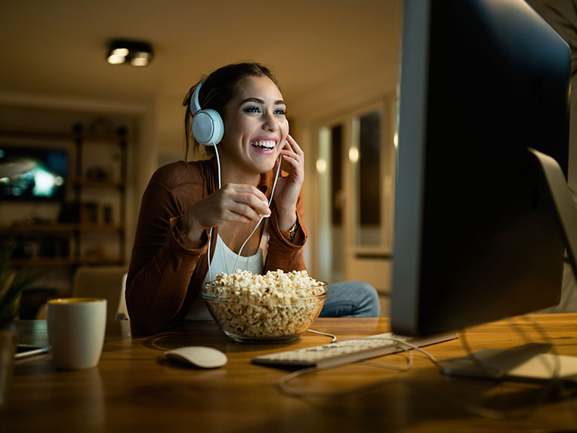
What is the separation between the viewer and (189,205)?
4.11 feet

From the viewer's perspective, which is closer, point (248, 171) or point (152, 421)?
point (152, 421)

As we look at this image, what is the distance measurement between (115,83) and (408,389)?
18.2 feet

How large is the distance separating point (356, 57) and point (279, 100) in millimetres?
3515

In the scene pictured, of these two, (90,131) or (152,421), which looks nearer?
(152,421)

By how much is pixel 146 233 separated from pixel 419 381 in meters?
0.75

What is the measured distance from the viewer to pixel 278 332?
0.82 meters

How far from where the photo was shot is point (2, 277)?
565mm

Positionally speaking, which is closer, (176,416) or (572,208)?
(176,416)

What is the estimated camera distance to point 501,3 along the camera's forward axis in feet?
1.97

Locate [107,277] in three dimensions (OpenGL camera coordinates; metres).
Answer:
(-0.82, -0.28, -2.34)

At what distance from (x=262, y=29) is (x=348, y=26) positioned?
2.16 feet

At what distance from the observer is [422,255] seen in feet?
1.64

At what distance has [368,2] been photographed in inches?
138

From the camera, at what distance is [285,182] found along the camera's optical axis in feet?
4.37

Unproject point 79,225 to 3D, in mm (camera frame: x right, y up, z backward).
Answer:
(-2451, -106, -6069)

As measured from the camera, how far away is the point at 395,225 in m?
0.52

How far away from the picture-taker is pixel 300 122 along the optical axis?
635 centimetres

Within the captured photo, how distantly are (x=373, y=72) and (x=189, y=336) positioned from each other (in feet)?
14.0

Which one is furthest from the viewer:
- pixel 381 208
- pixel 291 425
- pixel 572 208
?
pixel 381 208

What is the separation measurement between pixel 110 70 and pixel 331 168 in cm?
255

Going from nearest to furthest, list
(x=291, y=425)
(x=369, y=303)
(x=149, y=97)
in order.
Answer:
1. (x=291, y=425)
2. (x=369, y=303)
3. (x=149, y=97)

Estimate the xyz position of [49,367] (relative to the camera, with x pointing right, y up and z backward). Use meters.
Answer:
(-0.32, -0.20, -0.69)
